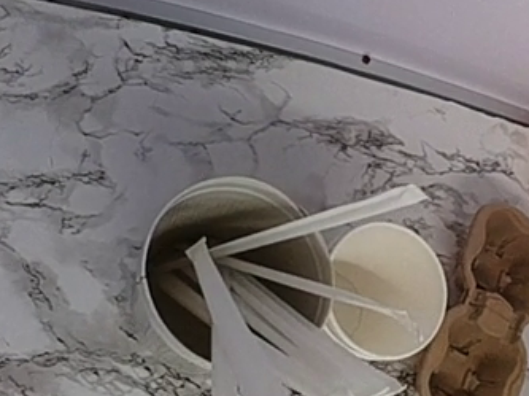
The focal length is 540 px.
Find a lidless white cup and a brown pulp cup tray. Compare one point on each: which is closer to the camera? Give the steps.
Lidless white cup: pixel (383, 261), depth ≈ 34.9 cm
Brown pulp cup tray: pixel (472, 369), depth ≈ 46.8 cm
Compare the depths: 34.9 < 46.8
Closer to the camera: lidless white cup
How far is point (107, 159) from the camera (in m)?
0.421
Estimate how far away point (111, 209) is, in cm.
40.9
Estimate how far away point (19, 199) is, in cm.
38.3
